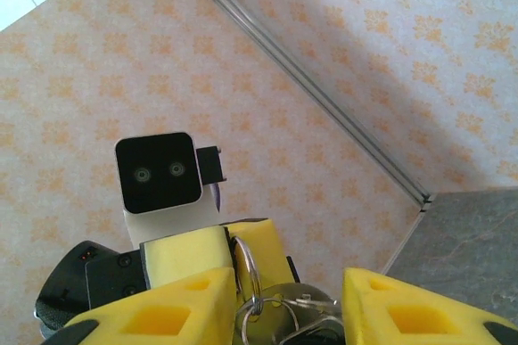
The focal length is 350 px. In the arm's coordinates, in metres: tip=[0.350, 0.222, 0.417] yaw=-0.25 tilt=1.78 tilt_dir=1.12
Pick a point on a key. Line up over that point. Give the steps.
Key: at (303, 302)
Going straight down, the gripper lands: below the image
Gap right in the image ≈ -0.014 m
Gap up in the image ≈ 0.030 m
Image right, in the arm's axes = (cos(yaw), sin(yaw)) = (cos(-0.25), sin(-0.25)) = (0.969, -0.247)
Image up, in the arm's axes = (-sin(yaw), cos(yaw)) = (0.247, 0.969)
Move = gap right × image right + gap up × image up = -0.014 × (0.969, -0.247) + 0.030 × (0.247, 0.969) = (-0.006, 0.033) m
Goal = tip + move = (0.350, 0.222) + (-0.006, 0.033) = (0.344, 0.255) m
Distance to move = √((-0.006)² + 0.033²) = 0.034 m
Lined up to begin with (within 0.02 m)? 0.034 ≥ 0.02, so no
